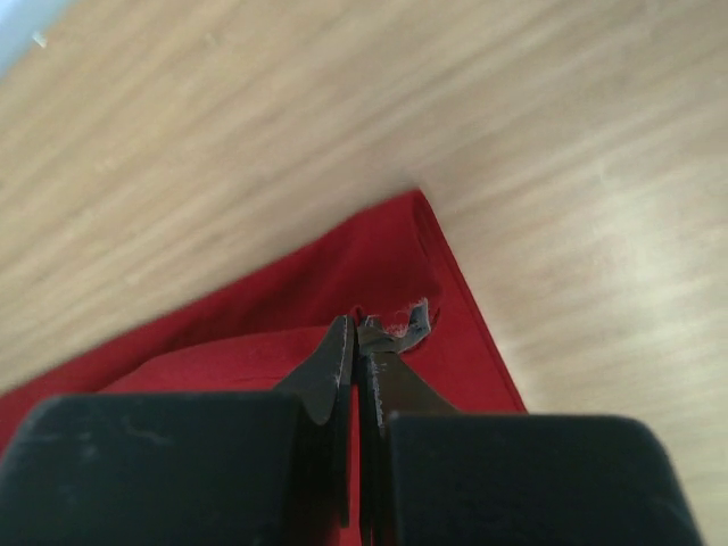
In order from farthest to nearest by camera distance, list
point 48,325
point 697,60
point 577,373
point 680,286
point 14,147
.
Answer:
point 48,325
point 14,147
point 577,373
point 680,286
point 697,60

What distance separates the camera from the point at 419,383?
0.091 metres

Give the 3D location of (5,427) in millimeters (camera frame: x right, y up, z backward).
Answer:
(-301, -129, -368)

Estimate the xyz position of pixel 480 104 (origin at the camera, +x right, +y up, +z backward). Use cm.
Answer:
(5.2, 7.6, -20.0)

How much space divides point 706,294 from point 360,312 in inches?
6.26

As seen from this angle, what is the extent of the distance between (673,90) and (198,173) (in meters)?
0.233

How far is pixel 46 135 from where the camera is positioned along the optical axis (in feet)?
0.925

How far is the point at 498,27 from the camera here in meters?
0.190

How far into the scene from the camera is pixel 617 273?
7.88 inches

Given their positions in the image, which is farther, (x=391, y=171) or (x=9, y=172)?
(x=9, y=172)

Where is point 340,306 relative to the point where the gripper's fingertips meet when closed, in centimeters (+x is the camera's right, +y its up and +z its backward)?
(-1.1, -0.1, -9.3)

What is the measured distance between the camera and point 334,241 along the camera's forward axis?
237 millimetres

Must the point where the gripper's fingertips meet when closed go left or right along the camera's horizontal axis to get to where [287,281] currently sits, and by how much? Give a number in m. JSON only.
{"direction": "left", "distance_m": 0.041}

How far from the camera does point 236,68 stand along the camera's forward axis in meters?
0.232

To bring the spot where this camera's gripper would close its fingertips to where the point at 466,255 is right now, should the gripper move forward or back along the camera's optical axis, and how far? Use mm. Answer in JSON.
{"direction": "forward", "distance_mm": 70}

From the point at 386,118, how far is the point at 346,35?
43 mm

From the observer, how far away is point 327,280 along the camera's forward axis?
0.797 feet

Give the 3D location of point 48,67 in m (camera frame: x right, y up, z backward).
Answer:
(-0.193, 0.125, -0.268)

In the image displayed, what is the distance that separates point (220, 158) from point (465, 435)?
24.4 cm

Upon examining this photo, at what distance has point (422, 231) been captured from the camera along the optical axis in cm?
22.0

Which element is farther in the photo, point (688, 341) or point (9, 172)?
point (9, 172)

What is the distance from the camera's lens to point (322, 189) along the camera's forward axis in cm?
23.3

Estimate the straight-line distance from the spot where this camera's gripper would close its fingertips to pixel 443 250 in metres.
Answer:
0.087

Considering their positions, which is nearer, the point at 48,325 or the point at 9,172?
the point at 9,172

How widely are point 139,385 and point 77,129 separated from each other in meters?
0.169

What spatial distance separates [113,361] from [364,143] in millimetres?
233

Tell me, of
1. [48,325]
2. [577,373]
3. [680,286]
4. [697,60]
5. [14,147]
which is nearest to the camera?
[697,60]
